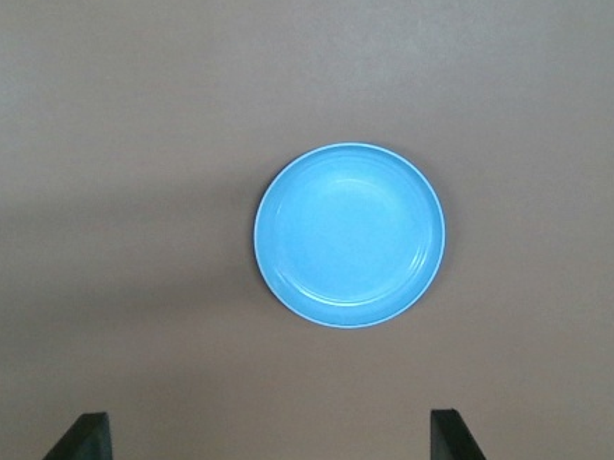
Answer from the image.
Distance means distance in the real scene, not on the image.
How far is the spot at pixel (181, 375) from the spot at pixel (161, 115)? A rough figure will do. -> 29 centimetres.
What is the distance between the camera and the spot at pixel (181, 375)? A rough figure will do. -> 62 centimetres.
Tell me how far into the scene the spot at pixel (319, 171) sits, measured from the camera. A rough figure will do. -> 56 centimetres.
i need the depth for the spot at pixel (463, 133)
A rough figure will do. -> 56 centimetres.
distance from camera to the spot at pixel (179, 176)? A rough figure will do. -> 57 centimetres.
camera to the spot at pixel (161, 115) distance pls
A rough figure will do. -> 56 centimetres.
